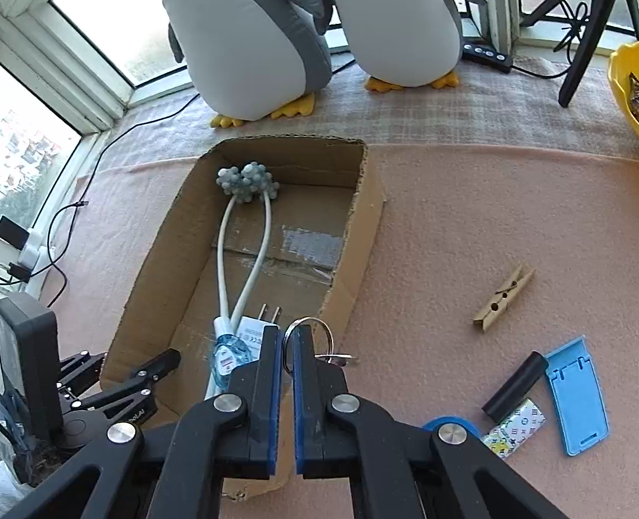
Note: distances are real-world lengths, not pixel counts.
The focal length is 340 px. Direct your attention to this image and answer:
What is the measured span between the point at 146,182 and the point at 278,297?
0.970 feet

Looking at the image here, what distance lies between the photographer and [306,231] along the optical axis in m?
0.29

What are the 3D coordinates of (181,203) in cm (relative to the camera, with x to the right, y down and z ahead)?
(-12.6, -5.1, 29.5)

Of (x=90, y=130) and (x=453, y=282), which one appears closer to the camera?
(x=453, y=282)

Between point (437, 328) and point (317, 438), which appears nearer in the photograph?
point (317, 438)

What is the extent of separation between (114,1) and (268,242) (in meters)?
0.50

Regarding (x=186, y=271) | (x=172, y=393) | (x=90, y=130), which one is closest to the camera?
(x=172, y=393)

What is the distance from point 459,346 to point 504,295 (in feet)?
0.15

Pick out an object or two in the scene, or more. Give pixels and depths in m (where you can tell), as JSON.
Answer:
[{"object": "cardboard box", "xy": [353, 250], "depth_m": 0.226}, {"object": "pink counter", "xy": [534, 216], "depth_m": 0.233}, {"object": "blue phone stand", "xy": [576, 397]}, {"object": "blue disc", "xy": [444, 420]}, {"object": "key ring", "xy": [311, 338]}, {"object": "wooden clothespin", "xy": [502, 297], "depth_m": 0.212}]

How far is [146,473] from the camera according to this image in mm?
60

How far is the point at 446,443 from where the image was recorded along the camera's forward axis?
0.217 ft

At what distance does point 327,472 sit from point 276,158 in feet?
0.89

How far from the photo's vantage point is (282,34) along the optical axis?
0.30 meters

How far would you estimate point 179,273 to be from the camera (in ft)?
0.99

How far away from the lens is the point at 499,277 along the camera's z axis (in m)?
0.23

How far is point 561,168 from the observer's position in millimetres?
237

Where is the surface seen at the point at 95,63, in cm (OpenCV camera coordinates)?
(-42.2, -37.8, 47.6)

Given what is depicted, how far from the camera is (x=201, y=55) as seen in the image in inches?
12.56
